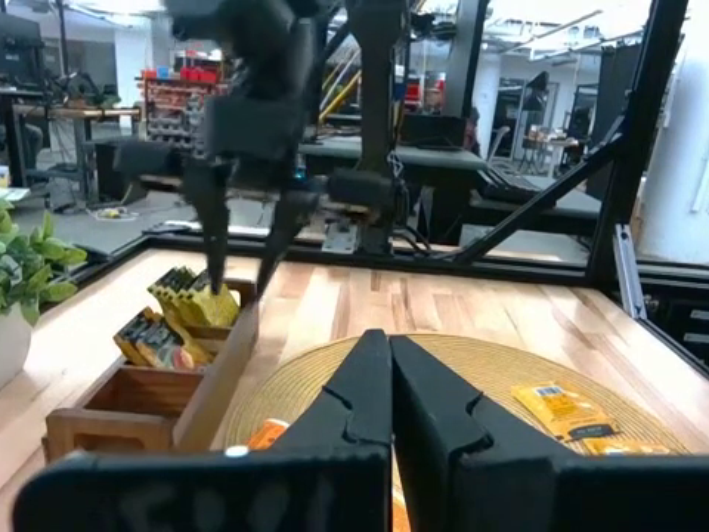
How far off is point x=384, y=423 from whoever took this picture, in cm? 6.6
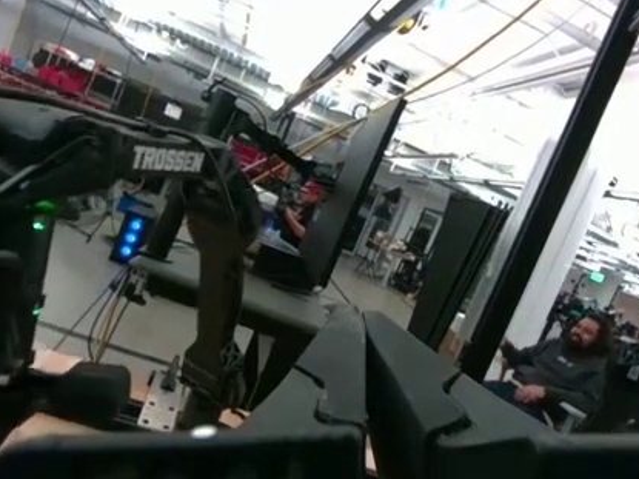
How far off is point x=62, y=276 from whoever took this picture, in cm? 337.9
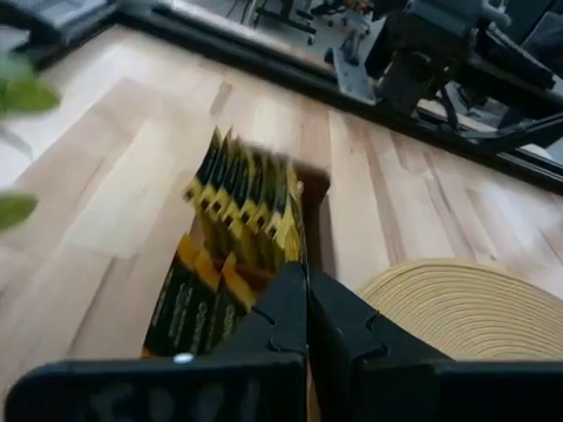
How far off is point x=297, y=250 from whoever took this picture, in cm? 17.8
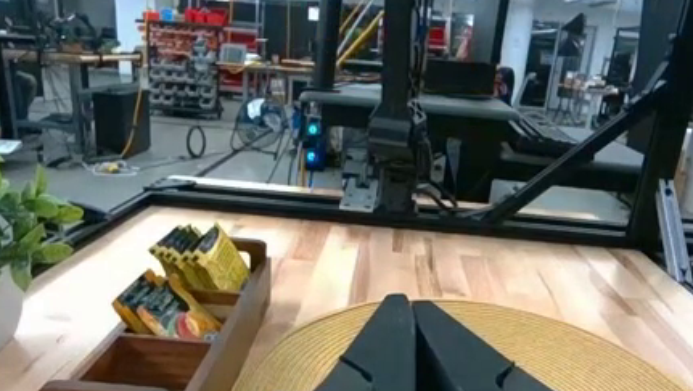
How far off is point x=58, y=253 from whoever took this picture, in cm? 45.2
